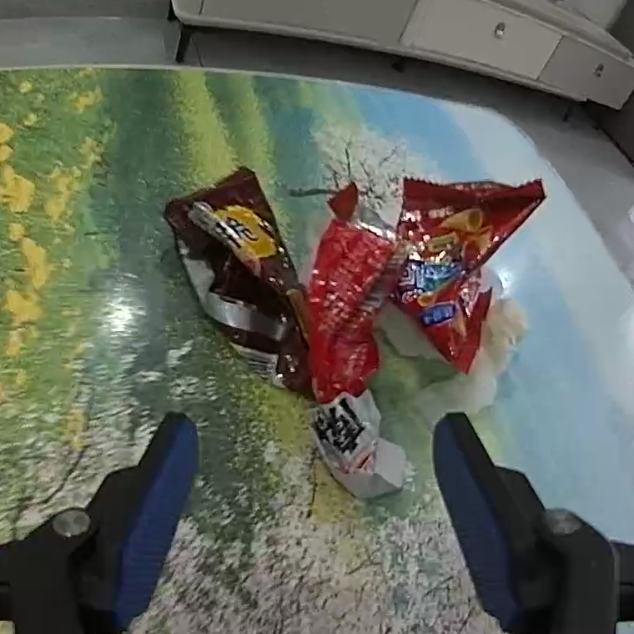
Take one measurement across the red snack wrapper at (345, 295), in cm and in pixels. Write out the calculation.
Actual size ≈ 2.8 cm
Edges: (307, 286), (382, 304)
Size in pixels = sqrt((382 - 307)^2 + (304 - 286)^2) = 77 px
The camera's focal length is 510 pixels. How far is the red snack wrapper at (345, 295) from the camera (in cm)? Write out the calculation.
Depth = focal length * actual size / size in pixels = 510 * 2.8 / 77 = 18.5 cm
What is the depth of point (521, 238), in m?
0.319
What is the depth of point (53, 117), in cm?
25.8
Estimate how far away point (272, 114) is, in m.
0.317
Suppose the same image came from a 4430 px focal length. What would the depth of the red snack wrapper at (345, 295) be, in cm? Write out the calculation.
Depth = focal length * actual size / size in pixels = 4430 * 2.8 / 77 = 161.1 cm
